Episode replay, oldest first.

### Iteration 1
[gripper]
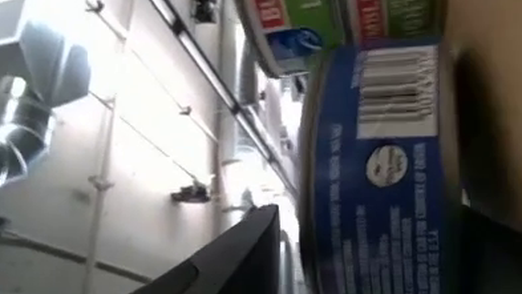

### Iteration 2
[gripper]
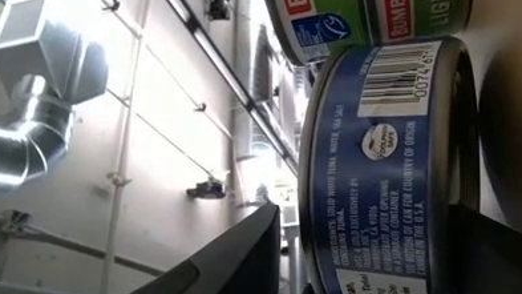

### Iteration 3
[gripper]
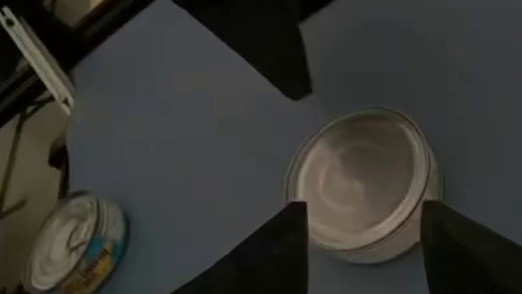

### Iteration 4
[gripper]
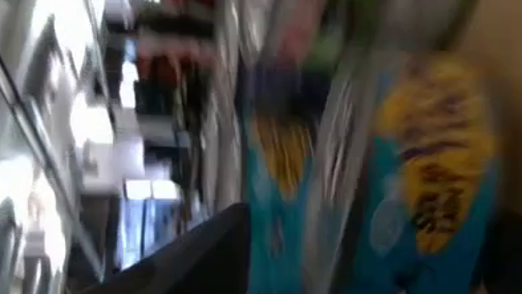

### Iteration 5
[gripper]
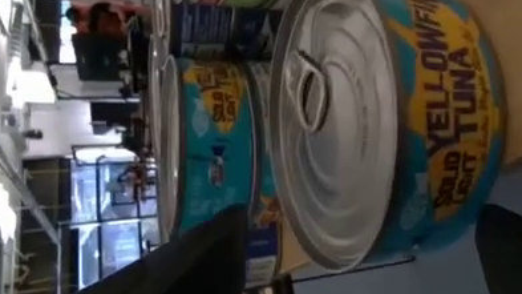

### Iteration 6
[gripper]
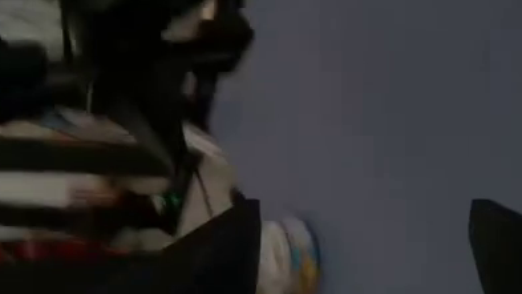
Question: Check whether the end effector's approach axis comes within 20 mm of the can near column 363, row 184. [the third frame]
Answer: no

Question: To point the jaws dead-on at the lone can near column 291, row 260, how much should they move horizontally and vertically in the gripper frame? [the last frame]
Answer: 40 mm to the left / 184 mm down

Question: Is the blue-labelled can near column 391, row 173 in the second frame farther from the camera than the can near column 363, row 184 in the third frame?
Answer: no

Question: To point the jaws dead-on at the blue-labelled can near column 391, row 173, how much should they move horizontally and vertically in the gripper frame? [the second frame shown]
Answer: 5 mm to the right / 15 mm up

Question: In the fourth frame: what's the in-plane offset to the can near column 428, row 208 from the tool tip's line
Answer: 12 mm to the right / 10 mm up

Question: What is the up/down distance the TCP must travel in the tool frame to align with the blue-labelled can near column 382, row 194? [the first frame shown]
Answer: 13 mm up

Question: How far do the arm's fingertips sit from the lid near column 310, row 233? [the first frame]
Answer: 17 mm

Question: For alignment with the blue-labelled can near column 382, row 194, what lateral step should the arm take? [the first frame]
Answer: 2 mm to the right

